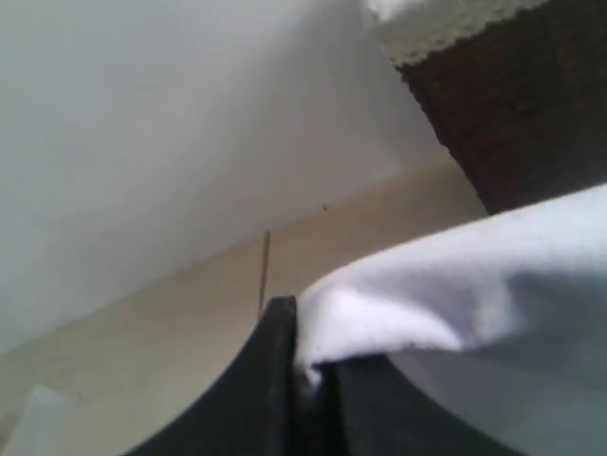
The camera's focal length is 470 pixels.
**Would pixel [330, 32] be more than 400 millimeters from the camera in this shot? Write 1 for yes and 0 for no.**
1

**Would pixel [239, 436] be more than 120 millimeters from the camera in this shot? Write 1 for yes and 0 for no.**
0

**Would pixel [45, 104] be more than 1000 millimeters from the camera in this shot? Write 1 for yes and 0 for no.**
0

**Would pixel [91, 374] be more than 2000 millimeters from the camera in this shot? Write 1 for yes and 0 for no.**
0

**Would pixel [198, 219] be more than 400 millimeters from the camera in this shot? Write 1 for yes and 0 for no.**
1

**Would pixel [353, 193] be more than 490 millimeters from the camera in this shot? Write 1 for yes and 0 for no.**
1

